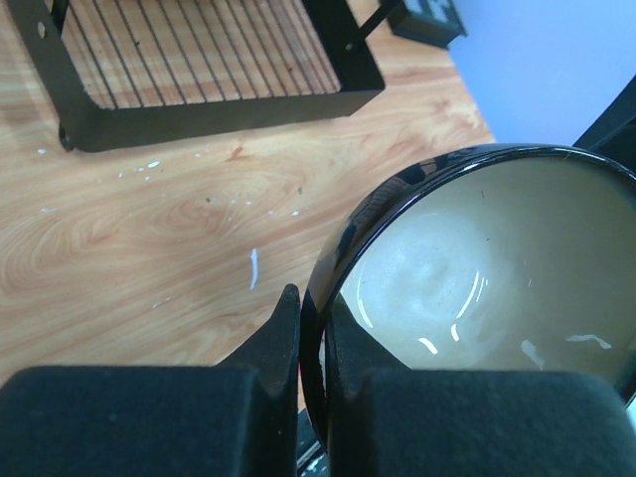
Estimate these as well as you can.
> In this image, which is closer: pixel <561, 179> or pixel <161, 166>?
pixel <561, 179>
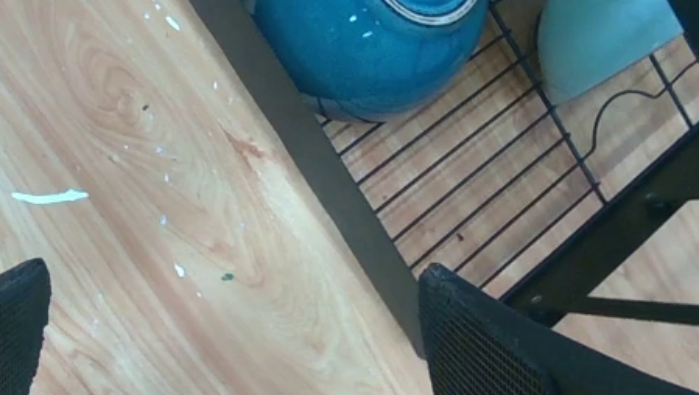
> In this image, which is closer: pixel <408, 389> or pixel <154, 44>?
pixel <154, 44>
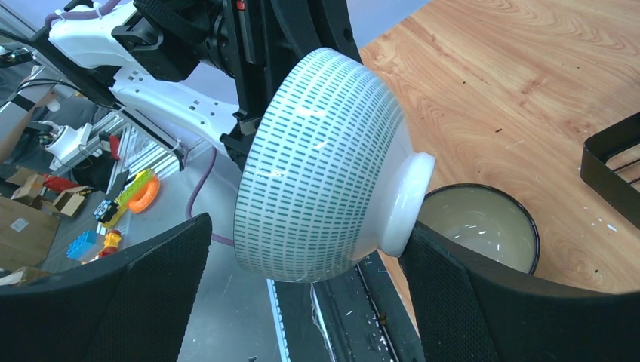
> In this image, which is closer: pixel <136, 139> or pixel <413, 175>?
pixel <413, 175>
